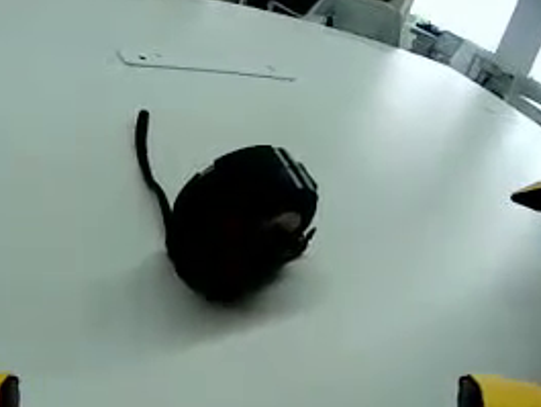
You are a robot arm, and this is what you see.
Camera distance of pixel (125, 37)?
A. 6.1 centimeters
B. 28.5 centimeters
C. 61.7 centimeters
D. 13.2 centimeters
C. 61.7 centimeters
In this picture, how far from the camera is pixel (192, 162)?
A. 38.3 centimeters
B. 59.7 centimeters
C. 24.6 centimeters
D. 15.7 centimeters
A. 38.3 centimeters
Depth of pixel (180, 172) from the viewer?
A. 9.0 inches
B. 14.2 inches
B. 14.2 inches
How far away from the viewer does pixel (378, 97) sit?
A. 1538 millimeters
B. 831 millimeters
B. 831 millimeters
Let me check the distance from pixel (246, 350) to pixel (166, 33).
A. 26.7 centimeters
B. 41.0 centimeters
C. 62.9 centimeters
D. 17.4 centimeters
C. 62.9 centimeters
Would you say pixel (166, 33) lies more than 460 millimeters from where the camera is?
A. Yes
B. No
A. Yes
